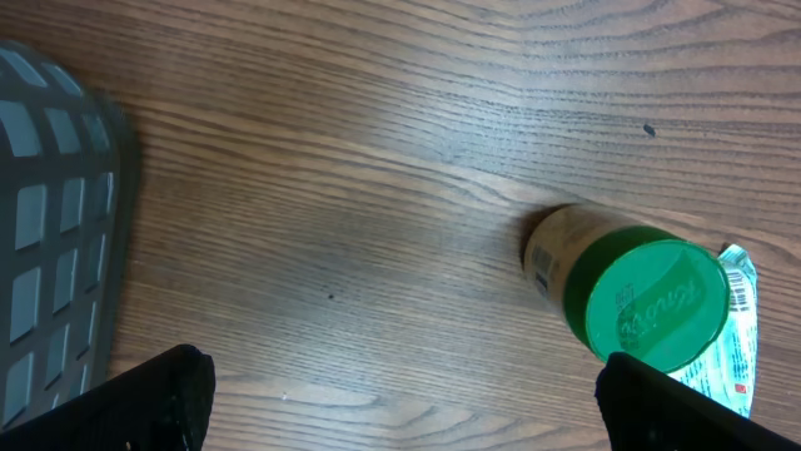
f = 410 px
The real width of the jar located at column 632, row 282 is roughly six centimetres.
